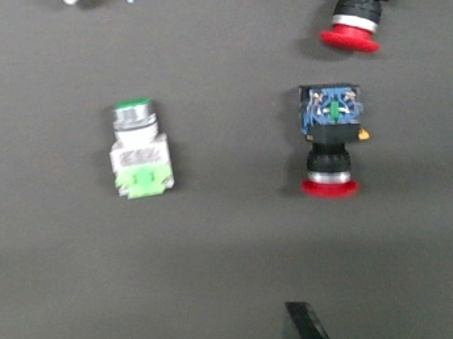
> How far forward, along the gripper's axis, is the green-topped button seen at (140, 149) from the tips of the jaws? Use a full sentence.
To be level with the green-topped button seen at (140, 149), the gripper must still advance 0.175 m.
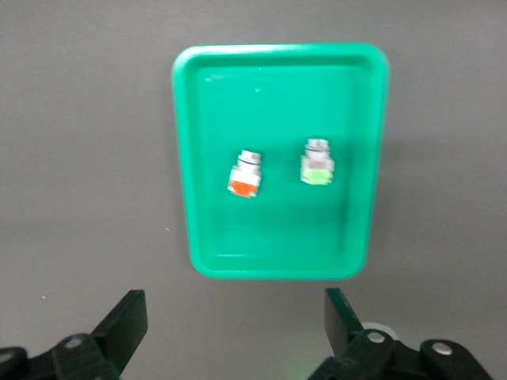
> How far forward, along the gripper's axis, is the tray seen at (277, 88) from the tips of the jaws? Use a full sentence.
To be level with the tray seen at (277, 88), the gripper must still advance 0.257 m.
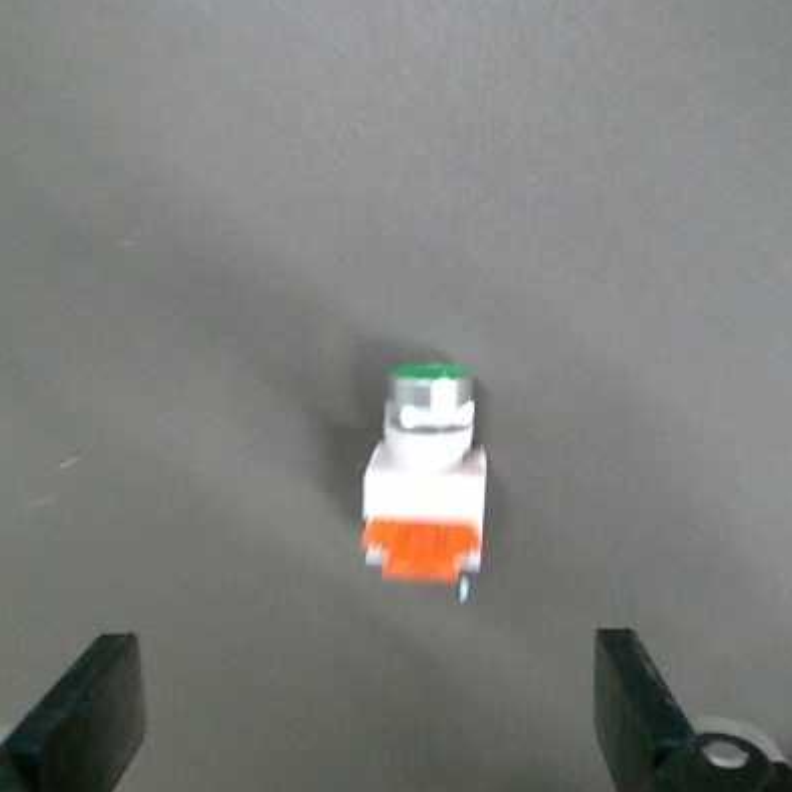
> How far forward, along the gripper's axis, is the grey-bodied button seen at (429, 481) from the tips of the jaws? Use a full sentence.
To be level with the grey-bodied button seen at (429, 481), the gripper must still advance 0.076 m.
